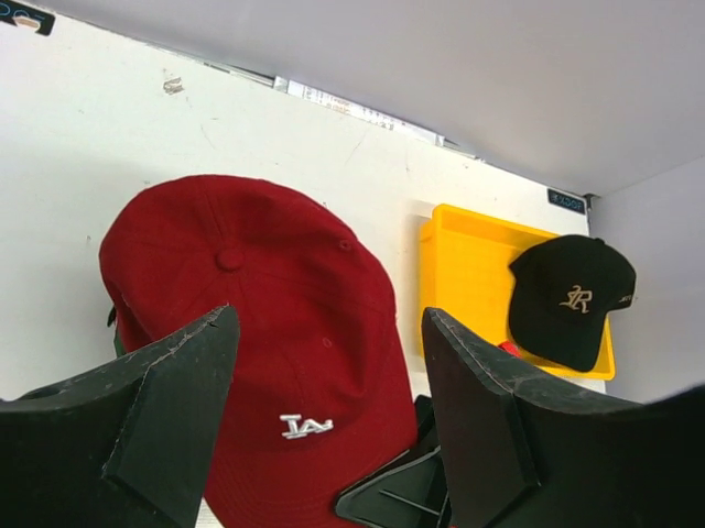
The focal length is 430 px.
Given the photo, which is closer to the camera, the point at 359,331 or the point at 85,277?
the point at 359,331

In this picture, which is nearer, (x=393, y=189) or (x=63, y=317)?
(x=63, y=317)

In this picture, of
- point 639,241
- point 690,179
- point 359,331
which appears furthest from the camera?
point 639,241

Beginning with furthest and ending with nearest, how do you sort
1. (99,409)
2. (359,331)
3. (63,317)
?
(63,317), (359,331), (99,409)

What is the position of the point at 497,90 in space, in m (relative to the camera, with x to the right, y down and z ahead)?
(0.243, -0.281, 0.680)

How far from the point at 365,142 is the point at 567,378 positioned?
0.54 metres

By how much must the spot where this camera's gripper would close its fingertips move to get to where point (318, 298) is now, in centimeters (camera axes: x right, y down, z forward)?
(-1.0, 0.2, 12.2)

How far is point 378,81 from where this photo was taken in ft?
2.25

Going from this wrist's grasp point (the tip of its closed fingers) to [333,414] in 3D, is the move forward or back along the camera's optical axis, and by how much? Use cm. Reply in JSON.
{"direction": "forward", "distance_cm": 10.5}

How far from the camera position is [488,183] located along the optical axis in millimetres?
815

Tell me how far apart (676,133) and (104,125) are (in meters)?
0.90

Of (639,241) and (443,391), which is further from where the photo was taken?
(639,241)

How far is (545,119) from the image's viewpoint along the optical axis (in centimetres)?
73.4

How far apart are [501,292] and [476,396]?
2.343ft

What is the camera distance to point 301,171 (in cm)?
65.3

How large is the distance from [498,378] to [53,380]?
1.713 ft

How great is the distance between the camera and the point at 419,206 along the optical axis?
0.73m

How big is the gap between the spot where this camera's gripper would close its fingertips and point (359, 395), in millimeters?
128

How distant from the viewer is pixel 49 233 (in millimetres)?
494

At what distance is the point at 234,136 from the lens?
0.62m

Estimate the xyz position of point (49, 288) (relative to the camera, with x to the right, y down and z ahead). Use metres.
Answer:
(-0.331, 0.023, 0.481)

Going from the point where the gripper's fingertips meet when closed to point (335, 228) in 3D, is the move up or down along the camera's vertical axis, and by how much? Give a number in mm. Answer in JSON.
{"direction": "up", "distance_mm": 42}

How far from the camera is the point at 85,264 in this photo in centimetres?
50.2

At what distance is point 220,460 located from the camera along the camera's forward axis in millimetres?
266

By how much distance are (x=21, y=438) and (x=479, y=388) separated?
0.07m

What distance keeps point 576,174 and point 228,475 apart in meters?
0.89

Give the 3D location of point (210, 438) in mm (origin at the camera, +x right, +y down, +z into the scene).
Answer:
(-38, 48, 122)
